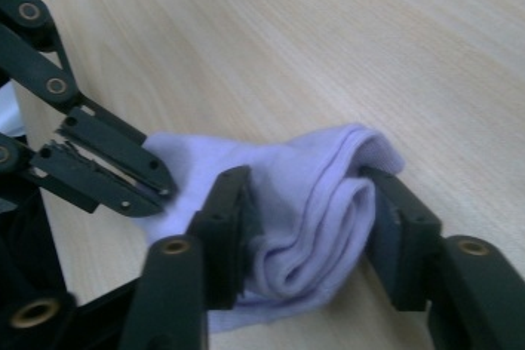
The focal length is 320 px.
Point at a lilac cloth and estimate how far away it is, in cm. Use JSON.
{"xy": [312, 197], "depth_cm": 7.7}
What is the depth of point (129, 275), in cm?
13.3
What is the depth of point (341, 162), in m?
0.081
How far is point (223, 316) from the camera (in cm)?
9.0
